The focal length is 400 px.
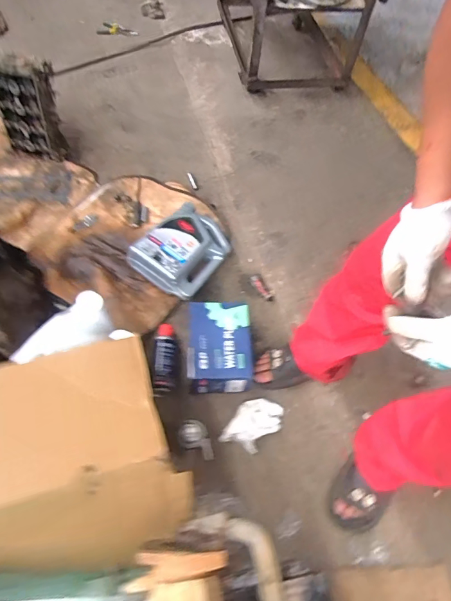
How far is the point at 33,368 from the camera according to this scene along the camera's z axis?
0.789 metres

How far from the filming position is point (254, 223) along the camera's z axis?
1.370 meters

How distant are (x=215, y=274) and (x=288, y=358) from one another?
0.370 meters

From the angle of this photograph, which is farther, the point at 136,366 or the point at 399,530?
the point at 399,530

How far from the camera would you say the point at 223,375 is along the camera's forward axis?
1017 millimetres

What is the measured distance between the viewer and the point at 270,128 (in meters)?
1.604

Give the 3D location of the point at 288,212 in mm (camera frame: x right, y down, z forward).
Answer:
(225, -314, 1388)

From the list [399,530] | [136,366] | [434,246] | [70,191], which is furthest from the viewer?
[70,191]

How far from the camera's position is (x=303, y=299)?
1.227 m

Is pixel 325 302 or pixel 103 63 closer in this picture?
pixel 325 302

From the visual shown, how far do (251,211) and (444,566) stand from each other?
3.506 ft

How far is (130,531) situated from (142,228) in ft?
2.809

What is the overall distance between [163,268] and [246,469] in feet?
1.824

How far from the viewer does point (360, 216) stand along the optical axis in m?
1.389

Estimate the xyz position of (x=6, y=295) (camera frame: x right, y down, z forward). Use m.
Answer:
(-0.561, -0.016, 1.027)

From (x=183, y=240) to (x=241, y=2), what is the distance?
1613mm

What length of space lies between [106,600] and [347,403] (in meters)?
0.674

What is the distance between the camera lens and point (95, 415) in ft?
2.517

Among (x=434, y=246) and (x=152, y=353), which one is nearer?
(x=434, y=246)

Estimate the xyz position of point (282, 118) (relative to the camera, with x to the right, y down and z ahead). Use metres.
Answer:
(0.248, -0.785, 1.637)

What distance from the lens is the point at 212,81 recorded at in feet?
5.696

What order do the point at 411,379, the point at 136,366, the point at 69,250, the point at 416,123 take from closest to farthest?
1. the point at 136,366
2. the point at 411,379
3. the point at 69,250
4. the point at 416,123

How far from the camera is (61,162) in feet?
4.766
